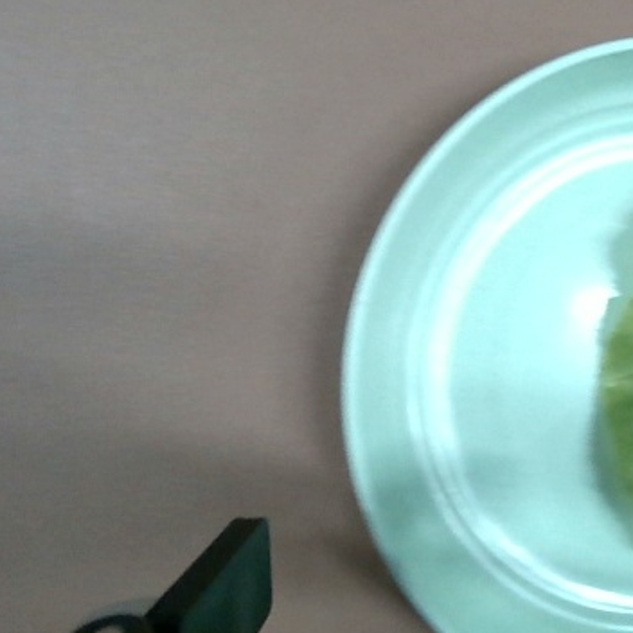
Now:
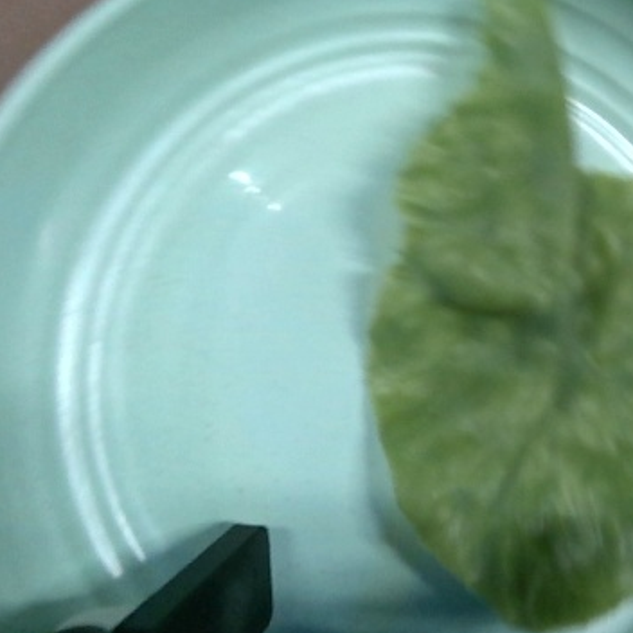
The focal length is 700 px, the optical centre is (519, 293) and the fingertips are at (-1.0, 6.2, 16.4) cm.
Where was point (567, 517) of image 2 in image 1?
out of view
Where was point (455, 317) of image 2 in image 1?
out of view
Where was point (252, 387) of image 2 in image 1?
[525, 373]
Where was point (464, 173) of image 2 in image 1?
out of view
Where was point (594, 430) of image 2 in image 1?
out of view
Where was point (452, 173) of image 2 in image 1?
out of view
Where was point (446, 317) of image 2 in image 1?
out of view
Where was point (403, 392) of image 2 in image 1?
[624, 388]
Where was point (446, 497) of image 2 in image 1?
out of view
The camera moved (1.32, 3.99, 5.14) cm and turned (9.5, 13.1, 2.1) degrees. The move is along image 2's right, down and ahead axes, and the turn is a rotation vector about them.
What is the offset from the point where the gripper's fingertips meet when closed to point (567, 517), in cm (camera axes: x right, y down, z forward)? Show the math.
In image 1: out of view, so can't triangulate
Depth by eye ≈ 16.0 cm
Right of the camera = (x − centre x) × depth ÷ focal length = (567 − 519) × 16.0 ÷ 700 = 1.1 cm
Down from the camera = (y − centre y) × depth ÷ focal length = (517 − 293) × 16.0 ÷ 700 = 5.1 cm
From the fingertips = (right, down, depth) − fingertips = (1.1, 5.1, 16.0) − (-1.0, 6.2, 16.4) = (2.1, -1.1, -0.4) cm
Between the fingers? maybe
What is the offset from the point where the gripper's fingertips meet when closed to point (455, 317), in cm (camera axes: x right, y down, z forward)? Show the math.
In image 1: out of view, so can't triangulate
Depth by eye ≈ 16.5 cm
Right of the camera = (x − centre x) × depth ÷ focal length = (455 − 519) × 16.5 ÷ 700 = -1.5 cm
Down from the camera = (y − centre y) × depth ÷ focal length = (317 − 293) × 16.5 ÷ 700 = 0.6 cm
From the fingertips = (right, down, depth) − fingertips = (-1.5, 0.6, 16.5) − (-1.0, 6.2, 16.4) = (-0.5, -5.6, 0.1) cm
Between the fingers? no
